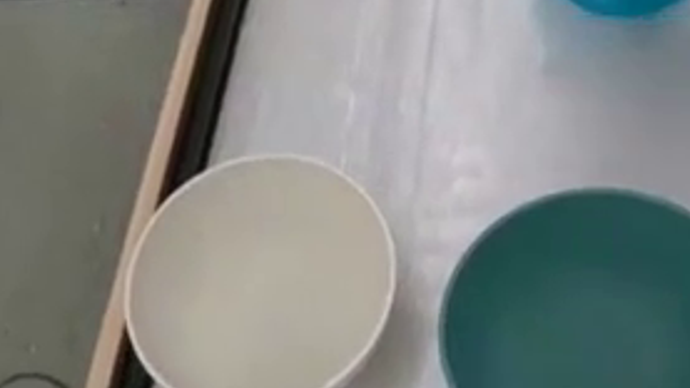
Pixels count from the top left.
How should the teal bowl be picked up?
Grip its rim and keep it level.
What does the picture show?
A cream bowl and a dark teal bowl sit on a pale grey surface, with part of a bright blue object at the top edge.
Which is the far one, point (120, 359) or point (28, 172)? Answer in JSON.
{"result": "point (28, 172)"}
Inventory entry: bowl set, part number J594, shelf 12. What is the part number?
The part number is J594.
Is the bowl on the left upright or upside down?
It is upright, with its open side facing up.
